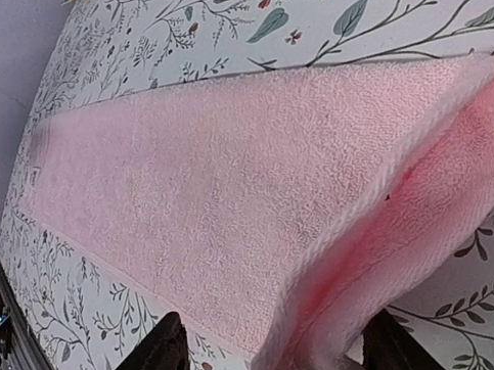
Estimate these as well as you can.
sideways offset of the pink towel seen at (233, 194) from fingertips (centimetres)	2 left
